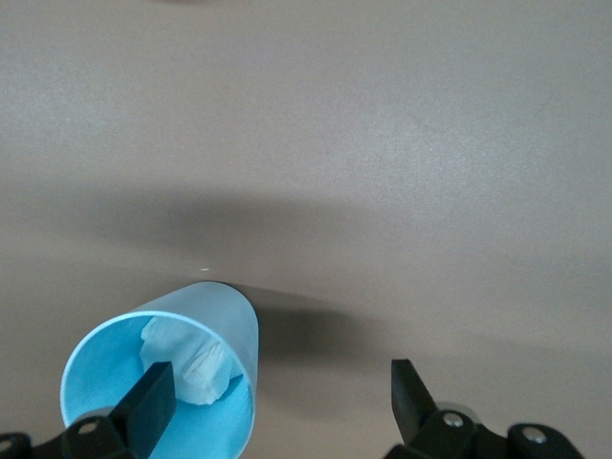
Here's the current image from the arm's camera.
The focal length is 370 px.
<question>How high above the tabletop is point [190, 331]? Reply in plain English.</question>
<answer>Its height is 0.020 meters.</answer>
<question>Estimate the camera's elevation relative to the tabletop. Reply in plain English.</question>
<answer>It's 0.210 meters up.</answer>
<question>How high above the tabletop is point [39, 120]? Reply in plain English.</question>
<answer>Its height is 0.000 meters.</answer>
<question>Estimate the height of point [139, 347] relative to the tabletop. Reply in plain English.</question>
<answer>Its height is 0.021 meters.</answer>
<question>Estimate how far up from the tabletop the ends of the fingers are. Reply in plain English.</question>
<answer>The tips are 0.056 meters up.</answer>
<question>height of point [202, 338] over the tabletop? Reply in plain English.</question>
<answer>Its height is 0.022 meters.</answer>
